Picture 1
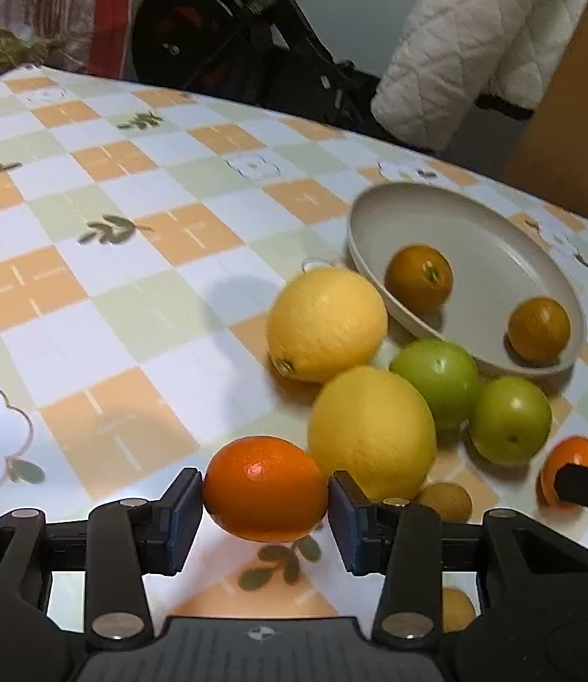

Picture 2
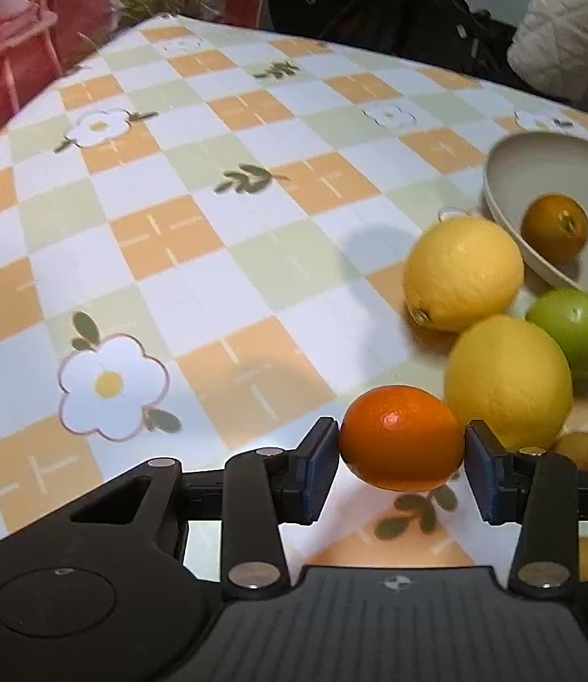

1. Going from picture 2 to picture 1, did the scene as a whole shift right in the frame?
No.
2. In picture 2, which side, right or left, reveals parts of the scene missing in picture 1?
Left.
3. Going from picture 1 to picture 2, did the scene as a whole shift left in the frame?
No.
